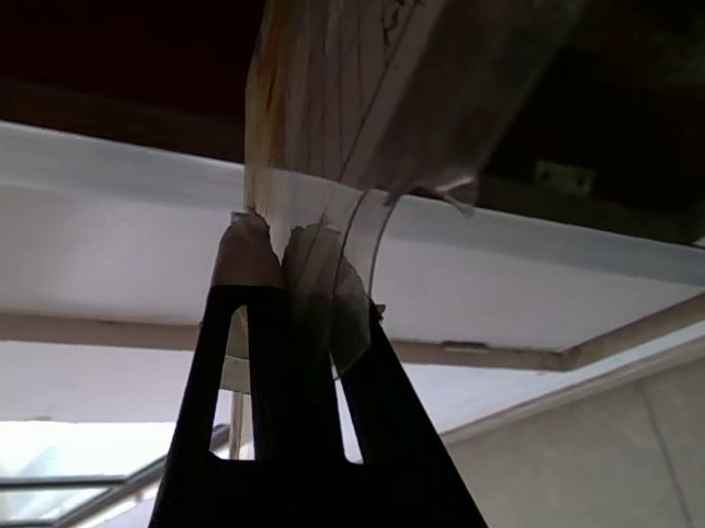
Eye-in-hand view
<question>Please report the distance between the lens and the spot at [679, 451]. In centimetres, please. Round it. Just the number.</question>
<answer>143</answer>
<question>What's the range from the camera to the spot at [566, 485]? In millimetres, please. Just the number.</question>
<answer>1606</answer>
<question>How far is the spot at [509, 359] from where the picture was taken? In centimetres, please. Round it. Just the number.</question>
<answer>132</answer>
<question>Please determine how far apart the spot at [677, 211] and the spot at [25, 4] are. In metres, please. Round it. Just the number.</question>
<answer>0.36</answer>
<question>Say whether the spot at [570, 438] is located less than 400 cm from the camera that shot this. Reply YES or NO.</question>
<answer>YES.</answer>
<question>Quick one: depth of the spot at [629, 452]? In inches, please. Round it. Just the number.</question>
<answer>59</answer>
